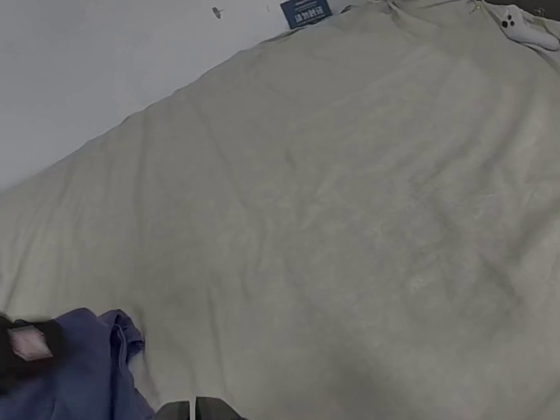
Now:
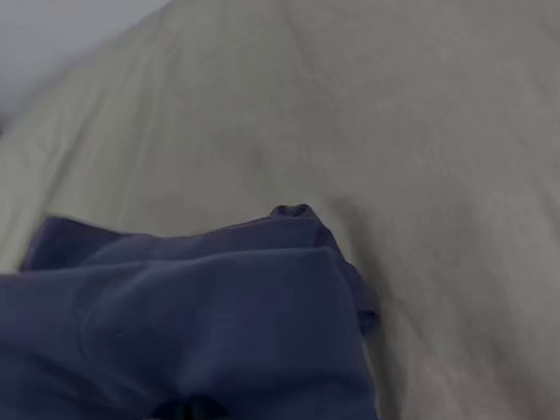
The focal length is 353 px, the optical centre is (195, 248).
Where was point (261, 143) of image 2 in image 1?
[118, 290]
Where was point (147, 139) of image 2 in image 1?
[69, 285]
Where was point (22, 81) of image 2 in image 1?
out of view
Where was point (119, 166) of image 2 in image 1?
[55, 299]
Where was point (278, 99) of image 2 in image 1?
[126, 270]
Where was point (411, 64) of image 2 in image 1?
[177, 253]
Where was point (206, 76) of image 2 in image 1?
[97, 250]
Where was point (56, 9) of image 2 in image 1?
out of view
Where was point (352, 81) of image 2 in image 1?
[154, 262]
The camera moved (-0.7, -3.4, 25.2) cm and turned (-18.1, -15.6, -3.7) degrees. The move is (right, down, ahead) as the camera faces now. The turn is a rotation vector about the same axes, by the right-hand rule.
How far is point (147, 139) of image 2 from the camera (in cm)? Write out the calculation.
Match in image 1: (69, 285)
Lens distortion: too large to triangulate
Depth ≈ 23.7 cm
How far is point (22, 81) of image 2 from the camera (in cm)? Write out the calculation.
Match in image 1: out of view, so can't triangulate
Depth ≈ 116.7 cm
